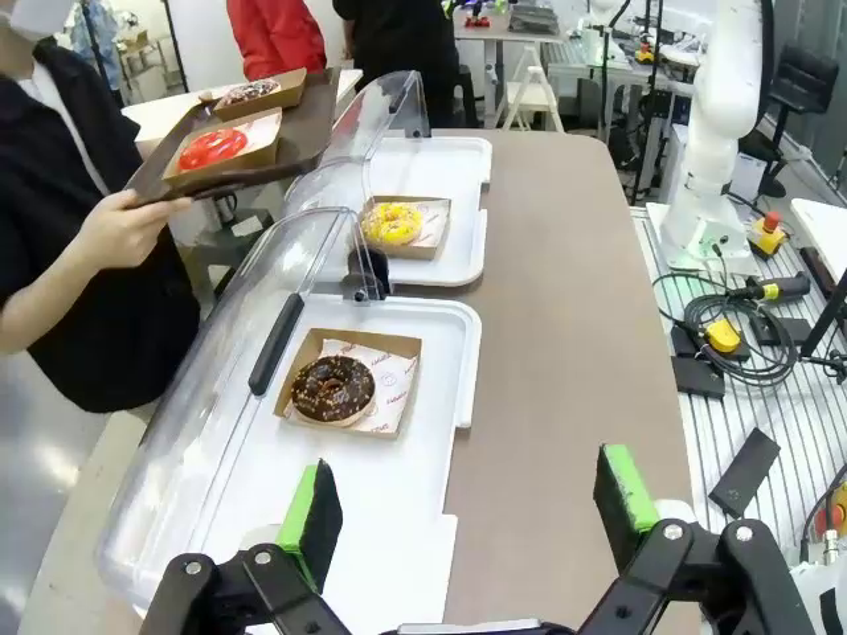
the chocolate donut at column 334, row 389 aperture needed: 91 mm.
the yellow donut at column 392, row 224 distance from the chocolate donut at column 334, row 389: 309 mm.
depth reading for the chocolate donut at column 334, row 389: 507 mm.
